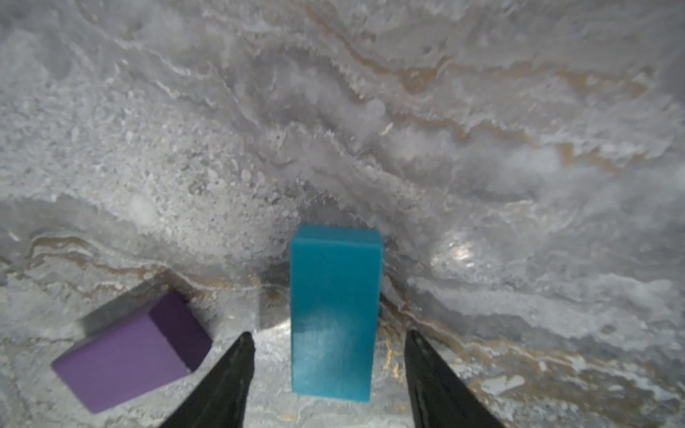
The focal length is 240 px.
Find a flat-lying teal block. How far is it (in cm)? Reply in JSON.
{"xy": [333, 315], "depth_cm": 8.1}
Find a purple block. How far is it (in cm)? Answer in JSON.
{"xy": [129, 352], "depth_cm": 9.6}
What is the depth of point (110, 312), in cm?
11.2
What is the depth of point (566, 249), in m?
0.085
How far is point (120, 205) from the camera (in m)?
0.098
